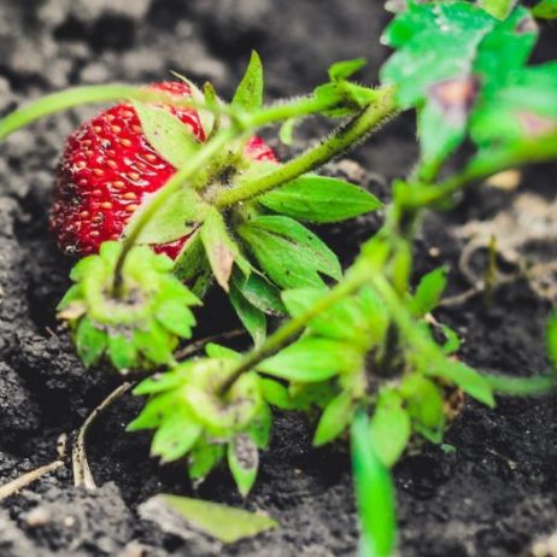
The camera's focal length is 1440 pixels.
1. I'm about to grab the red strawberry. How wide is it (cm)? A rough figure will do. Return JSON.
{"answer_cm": 3}
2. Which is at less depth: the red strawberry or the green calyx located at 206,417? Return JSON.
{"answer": "green calyx"}
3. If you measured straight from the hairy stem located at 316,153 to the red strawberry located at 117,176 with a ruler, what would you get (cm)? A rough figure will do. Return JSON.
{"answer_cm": 3}
